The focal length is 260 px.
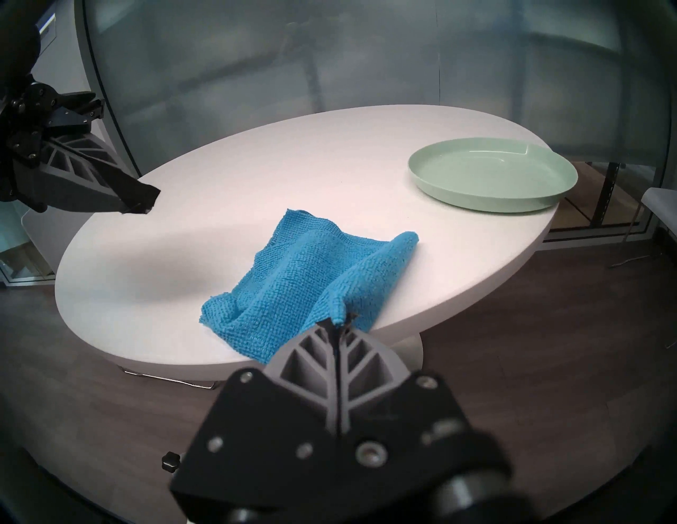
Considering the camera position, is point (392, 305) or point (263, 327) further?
point (392, 305)

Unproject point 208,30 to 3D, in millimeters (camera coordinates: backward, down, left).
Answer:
(-763, -810, 454)

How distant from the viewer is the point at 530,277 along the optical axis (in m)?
1.04

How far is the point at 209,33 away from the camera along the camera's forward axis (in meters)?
0.77

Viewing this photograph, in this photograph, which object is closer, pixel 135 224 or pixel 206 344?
pixel 206 344

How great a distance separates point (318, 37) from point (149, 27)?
66.5 centimetres

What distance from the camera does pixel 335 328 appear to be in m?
0.11

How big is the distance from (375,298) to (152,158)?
1367 mm

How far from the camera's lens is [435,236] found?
0.702ft

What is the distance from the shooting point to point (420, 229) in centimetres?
22.6

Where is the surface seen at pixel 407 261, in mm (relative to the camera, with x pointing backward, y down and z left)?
(-183, 4, -52)

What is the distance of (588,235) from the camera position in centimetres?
111.6

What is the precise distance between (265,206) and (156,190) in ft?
0.60

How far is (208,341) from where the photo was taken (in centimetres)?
16.8

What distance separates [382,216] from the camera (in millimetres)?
254

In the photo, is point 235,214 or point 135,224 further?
point 135,224

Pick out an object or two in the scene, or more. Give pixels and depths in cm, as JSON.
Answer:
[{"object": "napkin", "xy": [308, 278], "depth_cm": 16.3}]

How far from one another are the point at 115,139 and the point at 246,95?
2.158ft
